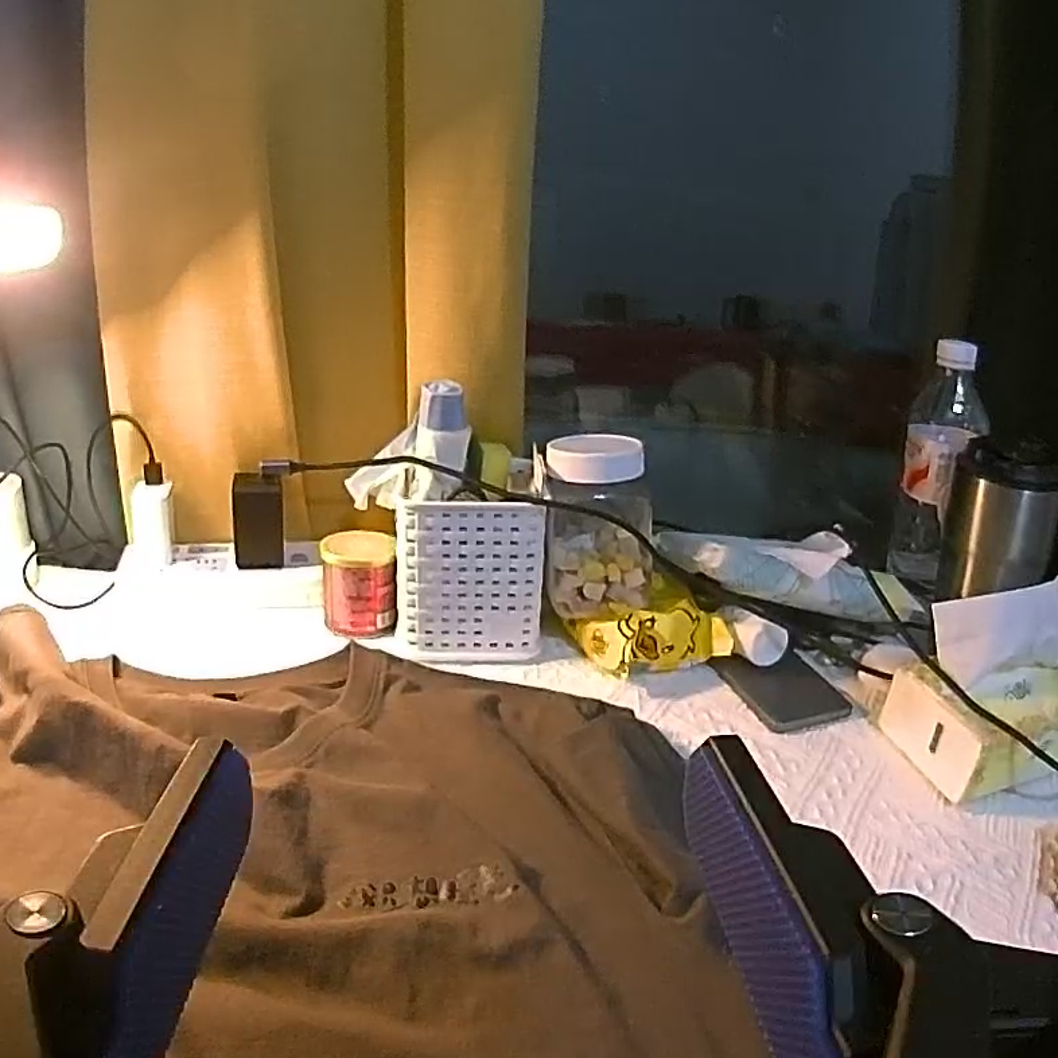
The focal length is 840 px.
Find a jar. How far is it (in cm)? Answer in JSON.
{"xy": [601, 570], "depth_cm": 54.1}
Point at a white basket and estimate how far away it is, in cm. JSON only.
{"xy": [466, 557], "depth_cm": 53.1}
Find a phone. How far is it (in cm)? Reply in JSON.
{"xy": [788, 692], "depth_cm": 50.8}
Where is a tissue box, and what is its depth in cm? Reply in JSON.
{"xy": [952, 746], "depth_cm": 40.0}
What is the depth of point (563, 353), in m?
0.809
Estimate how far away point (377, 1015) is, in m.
0.287
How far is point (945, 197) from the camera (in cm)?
84.5
